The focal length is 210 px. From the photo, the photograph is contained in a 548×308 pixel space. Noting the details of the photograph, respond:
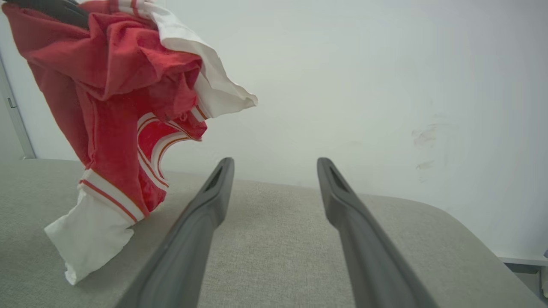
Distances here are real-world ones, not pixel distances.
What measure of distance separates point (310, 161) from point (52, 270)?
1.866ft

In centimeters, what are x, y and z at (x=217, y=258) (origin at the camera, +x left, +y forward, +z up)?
(7.1, 26.6, -13.8)

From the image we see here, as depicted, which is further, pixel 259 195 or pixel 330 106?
pixel 330 106

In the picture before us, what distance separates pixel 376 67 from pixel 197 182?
0.519 metres

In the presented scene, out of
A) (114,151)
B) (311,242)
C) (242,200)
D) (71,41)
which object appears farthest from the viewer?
(242,200)

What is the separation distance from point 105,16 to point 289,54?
435 mm

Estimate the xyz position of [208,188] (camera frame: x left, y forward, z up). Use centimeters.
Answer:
(2.7, 8.9, -1.6)

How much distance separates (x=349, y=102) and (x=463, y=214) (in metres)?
0.521

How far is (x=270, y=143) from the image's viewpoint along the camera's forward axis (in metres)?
0.636

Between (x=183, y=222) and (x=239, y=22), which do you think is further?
(x=239, y=22)

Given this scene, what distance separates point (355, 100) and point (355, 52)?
120mm

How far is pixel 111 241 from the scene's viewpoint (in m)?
0.245

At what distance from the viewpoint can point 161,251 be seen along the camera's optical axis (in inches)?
2.45

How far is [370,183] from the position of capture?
639 millimetres

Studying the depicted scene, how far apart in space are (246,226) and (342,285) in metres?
0.152

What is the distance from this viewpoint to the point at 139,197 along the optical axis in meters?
0.255

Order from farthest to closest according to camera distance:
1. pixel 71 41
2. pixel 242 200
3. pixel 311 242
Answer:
pixel 242 200
pixel 311 242
pixel 71 41

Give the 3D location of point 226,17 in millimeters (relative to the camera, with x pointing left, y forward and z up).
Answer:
(119, 535, 349)

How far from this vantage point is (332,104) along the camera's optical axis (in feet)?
1.880

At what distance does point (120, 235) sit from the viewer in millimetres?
258

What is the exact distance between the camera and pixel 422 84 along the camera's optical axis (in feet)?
1.722

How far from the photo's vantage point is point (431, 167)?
1.954 ft
